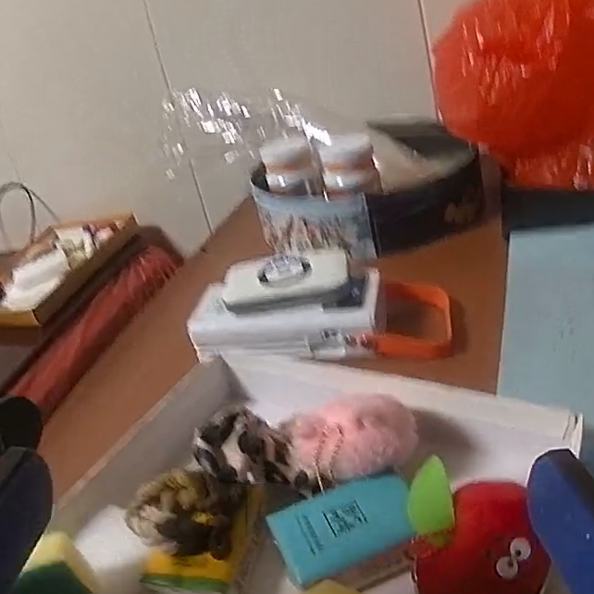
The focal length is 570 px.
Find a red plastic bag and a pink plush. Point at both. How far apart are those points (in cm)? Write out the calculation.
Red plastic bag: pixel (575, 68), depth ≈ 43.4 cm
Pink plush: pixel (343, 439), depth ≈ 27.9 cm
Offset across the image ≈ 35.1 cm
Depth offset = 43.4 - 27.9 = 15.5 cm
Total distance = √(offset across the image² + depth offset²) = √(35.1² + 15.5²) = 38.4 cm
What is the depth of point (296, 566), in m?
0.248
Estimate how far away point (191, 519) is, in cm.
27.6
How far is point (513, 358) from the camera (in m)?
0.383
